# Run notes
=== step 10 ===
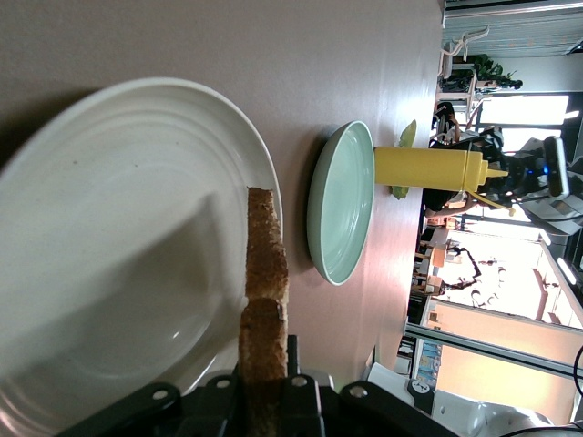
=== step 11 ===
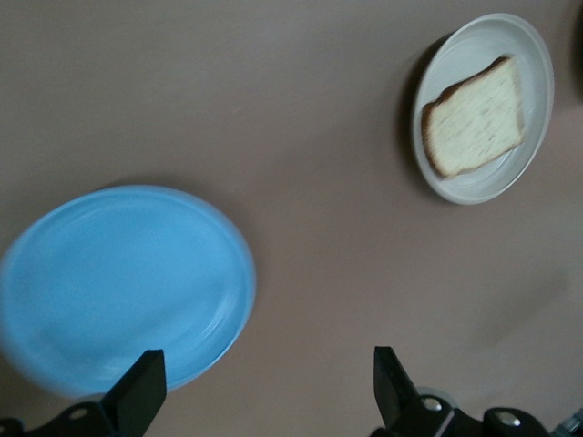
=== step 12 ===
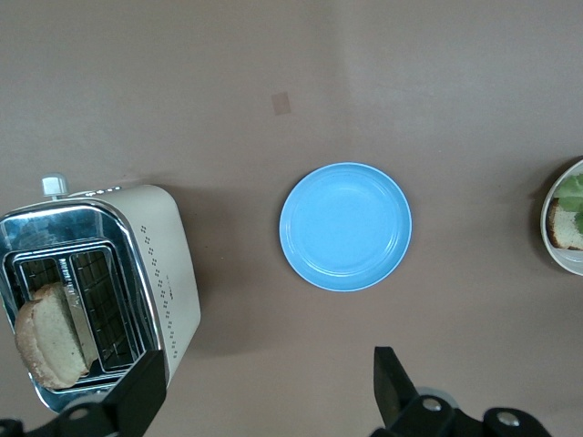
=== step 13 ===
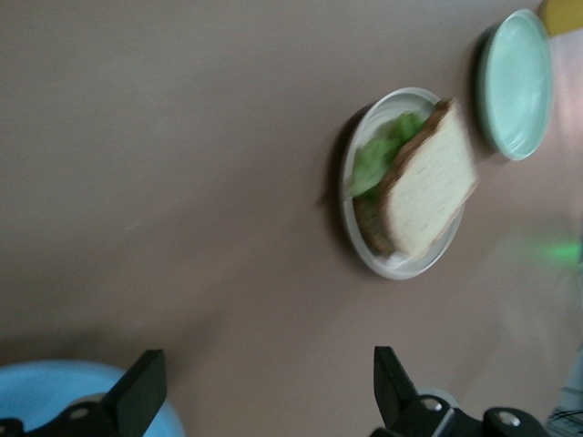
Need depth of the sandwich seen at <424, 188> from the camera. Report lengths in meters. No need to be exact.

0.35 m.

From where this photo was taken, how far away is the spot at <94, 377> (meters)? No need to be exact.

0.22 m.

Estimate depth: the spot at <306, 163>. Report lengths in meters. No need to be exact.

0.33 m.

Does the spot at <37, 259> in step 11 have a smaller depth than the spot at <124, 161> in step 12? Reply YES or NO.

YES.

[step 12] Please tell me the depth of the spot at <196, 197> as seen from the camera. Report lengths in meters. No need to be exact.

0.54 m.

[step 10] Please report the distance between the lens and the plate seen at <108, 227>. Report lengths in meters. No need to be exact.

0.16 m.

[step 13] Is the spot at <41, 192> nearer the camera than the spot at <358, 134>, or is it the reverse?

The spot at <41, 192>.

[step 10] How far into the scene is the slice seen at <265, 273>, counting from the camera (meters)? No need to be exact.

0.14 m.

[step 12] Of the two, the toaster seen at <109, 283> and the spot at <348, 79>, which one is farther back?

The spot at <348, 79>.

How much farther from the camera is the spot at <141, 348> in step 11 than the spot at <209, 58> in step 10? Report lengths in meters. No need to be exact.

0.12 m.

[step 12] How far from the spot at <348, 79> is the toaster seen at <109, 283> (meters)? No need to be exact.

0.41 m.

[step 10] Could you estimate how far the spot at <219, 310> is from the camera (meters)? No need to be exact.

0.25 m.

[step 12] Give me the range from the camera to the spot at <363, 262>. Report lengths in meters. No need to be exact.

0.55 m.

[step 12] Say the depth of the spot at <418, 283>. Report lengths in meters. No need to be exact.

0.57 m.

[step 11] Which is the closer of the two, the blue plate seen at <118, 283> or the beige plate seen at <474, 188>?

The blue plate.

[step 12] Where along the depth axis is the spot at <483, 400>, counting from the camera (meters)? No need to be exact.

0.62 m.

